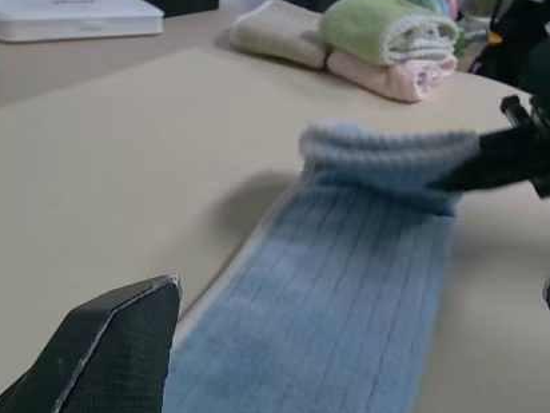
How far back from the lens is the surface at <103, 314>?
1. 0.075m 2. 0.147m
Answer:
1. 0.075m
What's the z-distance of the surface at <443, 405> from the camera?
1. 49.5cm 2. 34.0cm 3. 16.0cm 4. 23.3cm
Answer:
4. 23.3cm
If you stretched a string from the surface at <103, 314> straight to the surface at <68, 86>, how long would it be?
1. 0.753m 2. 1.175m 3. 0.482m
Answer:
3. 0.482m
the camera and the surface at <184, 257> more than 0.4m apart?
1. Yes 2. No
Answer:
2. No
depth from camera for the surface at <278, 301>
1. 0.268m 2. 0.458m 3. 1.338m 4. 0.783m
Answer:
1. 0.268m
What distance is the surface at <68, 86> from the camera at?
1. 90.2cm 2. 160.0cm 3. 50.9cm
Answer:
3. 50.9cm
